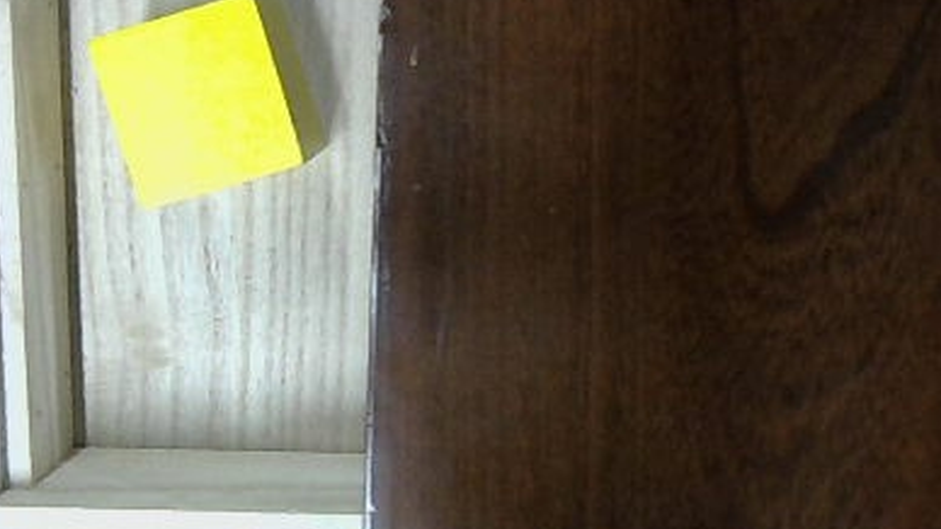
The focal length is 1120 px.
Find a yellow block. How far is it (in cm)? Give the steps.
Pixel: (204, 86)
Opposite edges: (182, 11), (234, 182)
Size in pixels = √((234 − 182)² + (182 − 11)²) = 179 px
True size ≈ 4.9 cm
Distance from the camera = focal length × true size / size in pixels = 1120 × 4.9 / 179 = 30.7 cm
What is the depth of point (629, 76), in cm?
27.7
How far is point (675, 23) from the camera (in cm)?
27.5
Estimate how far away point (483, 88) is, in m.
0.276
